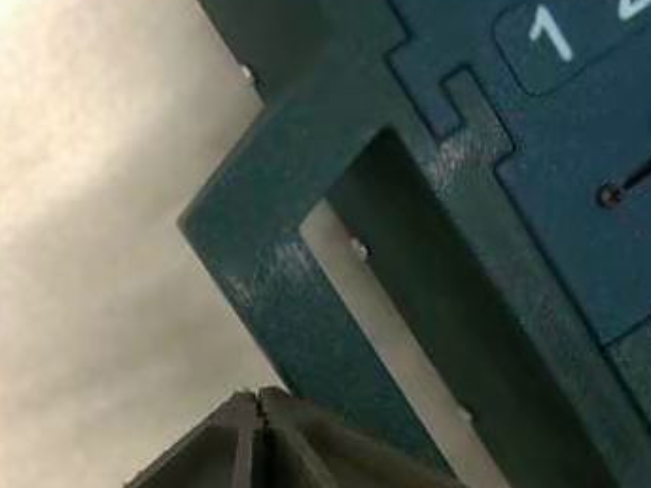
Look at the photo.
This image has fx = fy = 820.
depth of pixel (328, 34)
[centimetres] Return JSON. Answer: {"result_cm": 14.7}
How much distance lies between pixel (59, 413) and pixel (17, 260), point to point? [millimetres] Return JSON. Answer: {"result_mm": 43}
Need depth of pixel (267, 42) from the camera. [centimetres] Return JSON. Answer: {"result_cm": 17.1}
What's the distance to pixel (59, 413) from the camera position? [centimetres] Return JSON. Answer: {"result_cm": 21.3}
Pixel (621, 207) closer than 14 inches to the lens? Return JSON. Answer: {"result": true}
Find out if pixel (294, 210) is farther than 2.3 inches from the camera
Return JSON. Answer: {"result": true}
